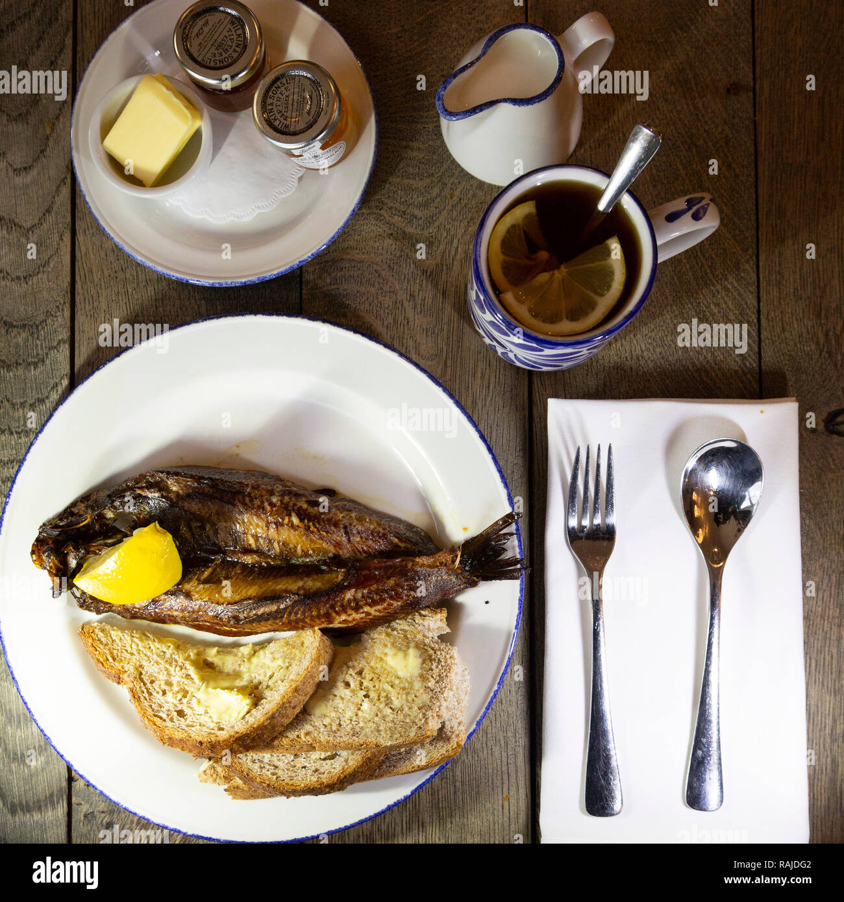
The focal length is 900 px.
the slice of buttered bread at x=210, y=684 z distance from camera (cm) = 45.7
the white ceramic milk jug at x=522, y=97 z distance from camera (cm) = 43.1
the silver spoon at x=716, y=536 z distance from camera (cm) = 46.6
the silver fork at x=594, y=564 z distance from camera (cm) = 46.4
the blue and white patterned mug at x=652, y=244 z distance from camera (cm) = 40.4
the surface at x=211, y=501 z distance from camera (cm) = 44.1
